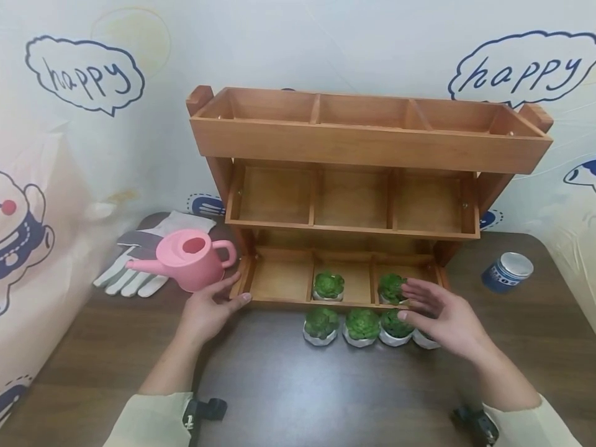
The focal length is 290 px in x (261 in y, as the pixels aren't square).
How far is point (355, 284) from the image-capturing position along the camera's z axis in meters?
0.645

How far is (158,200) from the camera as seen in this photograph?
2.431ft

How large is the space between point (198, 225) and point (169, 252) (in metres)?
0.205

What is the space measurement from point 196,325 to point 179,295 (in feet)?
0.606

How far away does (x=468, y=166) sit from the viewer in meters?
0.320

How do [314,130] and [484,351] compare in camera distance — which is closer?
[314,130]

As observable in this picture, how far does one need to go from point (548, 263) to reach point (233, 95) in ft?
2.594

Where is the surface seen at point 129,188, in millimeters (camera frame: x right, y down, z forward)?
(-364, -84, 673)

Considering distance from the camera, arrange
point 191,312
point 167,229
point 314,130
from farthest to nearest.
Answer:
point 167,229
point 191,312
point 314,130

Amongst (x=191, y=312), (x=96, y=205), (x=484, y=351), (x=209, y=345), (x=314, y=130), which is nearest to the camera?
(x=314, y=130)

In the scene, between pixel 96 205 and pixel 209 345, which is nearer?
pixel 209 345

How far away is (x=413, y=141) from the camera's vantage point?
0.313 meters

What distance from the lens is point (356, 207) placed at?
0.494 metres

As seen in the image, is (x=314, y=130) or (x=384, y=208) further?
(x=384, y=208)

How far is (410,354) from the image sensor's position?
1.685ft

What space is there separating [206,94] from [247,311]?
426mm

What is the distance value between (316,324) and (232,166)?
0.329 m

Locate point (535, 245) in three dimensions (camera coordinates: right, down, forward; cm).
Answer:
(60.8, 6.2, 69.2)

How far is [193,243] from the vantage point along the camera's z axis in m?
0.565

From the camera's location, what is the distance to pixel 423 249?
0.676 meters

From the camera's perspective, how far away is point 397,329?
505 mm

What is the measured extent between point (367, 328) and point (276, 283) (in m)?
0.220

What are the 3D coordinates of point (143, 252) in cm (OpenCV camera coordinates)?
(-35.2, 7.4, 70.8)
